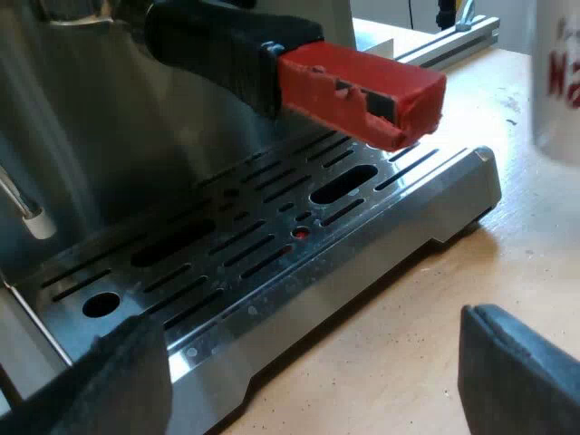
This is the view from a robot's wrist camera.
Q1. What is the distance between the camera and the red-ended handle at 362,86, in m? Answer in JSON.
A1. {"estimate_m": 0.141}

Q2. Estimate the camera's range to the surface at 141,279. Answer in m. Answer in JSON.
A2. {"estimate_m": 0.300}

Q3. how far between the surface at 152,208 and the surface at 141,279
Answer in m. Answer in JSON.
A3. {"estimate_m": 0.067}

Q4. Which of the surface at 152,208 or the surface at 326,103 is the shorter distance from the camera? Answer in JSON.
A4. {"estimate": "surface at 326,103"}

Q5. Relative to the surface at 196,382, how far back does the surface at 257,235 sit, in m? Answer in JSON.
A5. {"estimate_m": 0.068}

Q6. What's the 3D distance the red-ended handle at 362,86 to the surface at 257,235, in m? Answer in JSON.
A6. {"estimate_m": 0.191}

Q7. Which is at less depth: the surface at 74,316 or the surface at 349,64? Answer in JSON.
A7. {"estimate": "surface at 349,64"}

